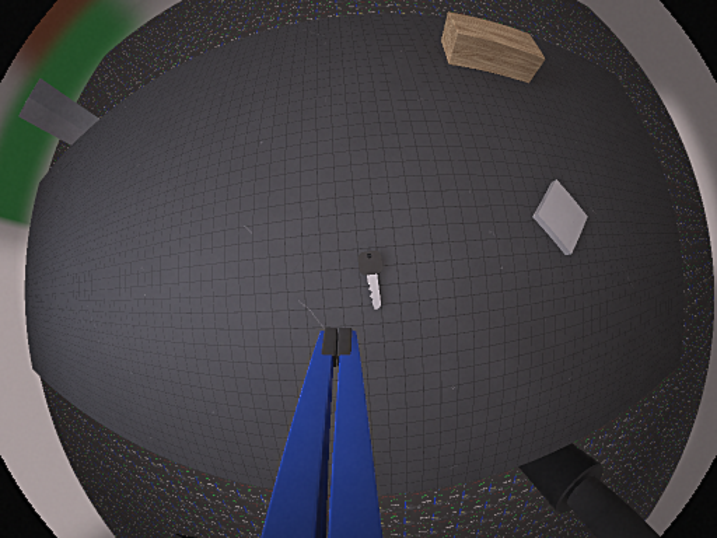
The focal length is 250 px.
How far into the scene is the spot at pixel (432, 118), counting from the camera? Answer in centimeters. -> Looks like 21.5cm.
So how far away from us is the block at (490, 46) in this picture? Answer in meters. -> 0.176m, roughly.
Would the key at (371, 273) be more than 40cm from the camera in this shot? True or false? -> false
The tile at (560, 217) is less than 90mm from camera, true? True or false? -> false
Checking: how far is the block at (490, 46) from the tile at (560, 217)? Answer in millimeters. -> About 208mm, straight-line.
